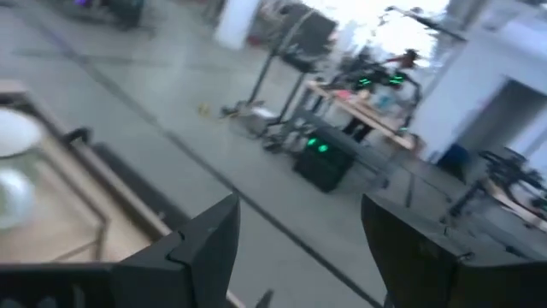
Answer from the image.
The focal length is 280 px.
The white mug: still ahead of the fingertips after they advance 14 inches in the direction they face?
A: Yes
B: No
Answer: B: No
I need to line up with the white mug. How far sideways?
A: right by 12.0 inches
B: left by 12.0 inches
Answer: B: left by 12.0 inches
